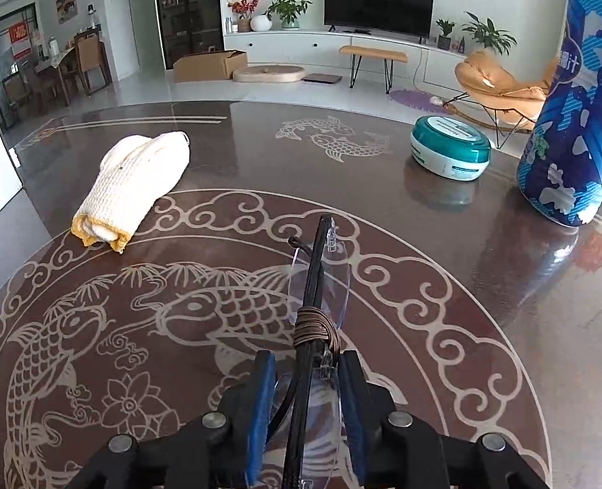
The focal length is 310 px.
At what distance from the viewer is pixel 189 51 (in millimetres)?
2630

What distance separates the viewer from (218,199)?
8.44 inches

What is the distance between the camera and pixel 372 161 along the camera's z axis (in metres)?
0.255

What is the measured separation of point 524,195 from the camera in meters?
0.224

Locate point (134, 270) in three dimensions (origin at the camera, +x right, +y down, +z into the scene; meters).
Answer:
(-0.100, 0.014, 0.167)

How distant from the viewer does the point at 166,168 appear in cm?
19.4

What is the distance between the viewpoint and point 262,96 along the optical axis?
6.605 ft

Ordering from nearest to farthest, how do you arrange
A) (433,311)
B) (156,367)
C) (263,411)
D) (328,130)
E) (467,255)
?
(263,411) → (156,367) → (433,311) → (467,255) → (328,130)

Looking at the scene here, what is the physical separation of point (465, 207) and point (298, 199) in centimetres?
12.6

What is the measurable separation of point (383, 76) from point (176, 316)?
8.652 feet

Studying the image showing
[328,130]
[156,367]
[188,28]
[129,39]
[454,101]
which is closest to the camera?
[156,367]

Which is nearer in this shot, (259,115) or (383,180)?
(383,180)

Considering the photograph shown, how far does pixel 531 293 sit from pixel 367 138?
0.674ft

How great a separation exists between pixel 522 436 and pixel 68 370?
22.7 cm

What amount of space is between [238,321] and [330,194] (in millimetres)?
115

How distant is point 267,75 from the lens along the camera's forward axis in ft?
7.262

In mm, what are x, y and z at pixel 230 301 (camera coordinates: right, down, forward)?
(-35, 28, 152)

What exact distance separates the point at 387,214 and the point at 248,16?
10.019 feet

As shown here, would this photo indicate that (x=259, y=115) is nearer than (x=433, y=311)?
No

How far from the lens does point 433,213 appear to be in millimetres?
204

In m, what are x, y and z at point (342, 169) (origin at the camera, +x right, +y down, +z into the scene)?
(0.033, -0.061, 0.244)

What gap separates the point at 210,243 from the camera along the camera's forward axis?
18.2 centimetres

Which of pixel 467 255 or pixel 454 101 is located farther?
pixel 454 101
